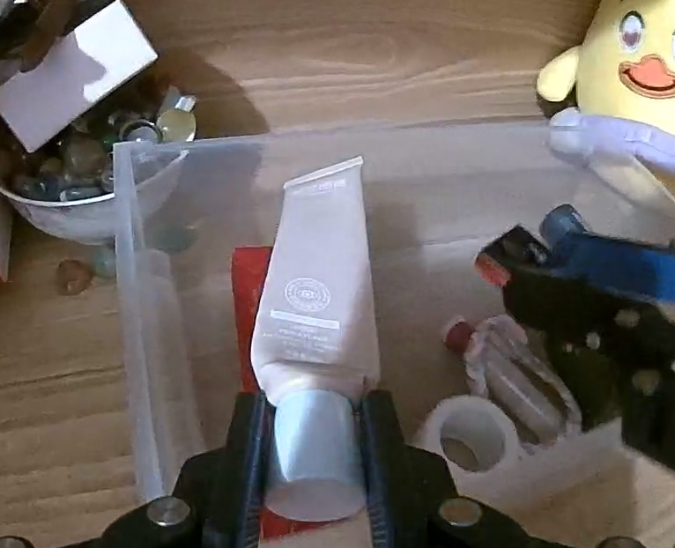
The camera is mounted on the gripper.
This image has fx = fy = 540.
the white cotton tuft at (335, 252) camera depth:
No white cotton tuft in this image
lens-to-pink cream tube at (317, 285) distance:
15 cm
camera depth of point (523, 443):
20 cm
